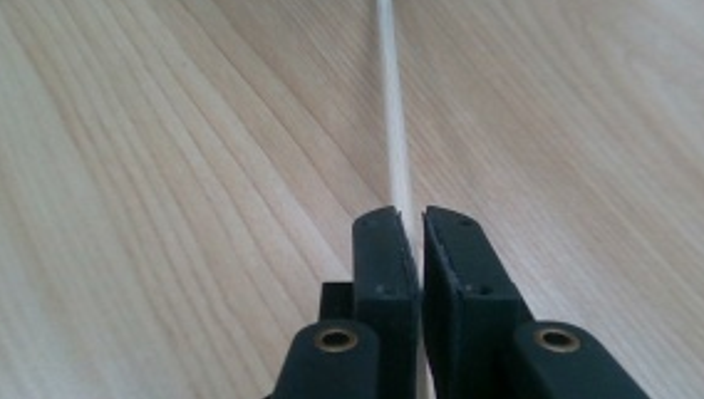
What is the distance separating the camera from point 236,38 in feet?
0.70

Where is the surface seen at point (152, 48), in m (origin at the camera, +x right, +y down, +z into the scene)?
(-0.079, -0.059, 0.216)

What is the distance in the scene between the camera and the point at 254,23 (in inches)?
8.51

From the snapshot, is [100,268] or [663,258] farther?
[100,268]

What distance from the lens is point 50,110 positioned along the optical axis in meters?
0.21

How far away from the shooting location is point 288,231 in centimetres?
16.8

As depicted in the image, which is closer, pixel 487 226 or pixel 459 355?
pixel 459 355

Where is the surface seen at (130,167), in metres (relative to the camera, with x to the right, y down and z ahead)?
(-0.077, -0.011, 0.188)

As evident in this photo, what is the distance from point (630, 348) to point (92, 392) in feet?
0.48

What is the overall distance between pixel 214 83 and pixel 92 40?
0.06 meters

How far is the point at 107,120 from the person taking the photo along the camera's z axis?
20.1cm

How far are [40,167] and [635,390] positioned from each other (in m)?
0.20

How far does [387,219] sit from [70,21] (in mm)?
192

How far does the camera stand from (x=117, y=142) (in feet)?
0.64

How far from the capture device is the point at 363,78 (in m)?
0.20

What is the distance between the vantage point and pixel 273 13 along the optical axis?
0.22m

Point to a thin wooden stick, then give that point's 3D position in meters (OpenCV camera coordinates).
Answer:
[390, 85], at (0.014, -0.040, 0.190)

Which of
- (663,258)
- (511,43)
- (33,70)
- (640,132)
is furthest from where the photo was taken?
(33,70)
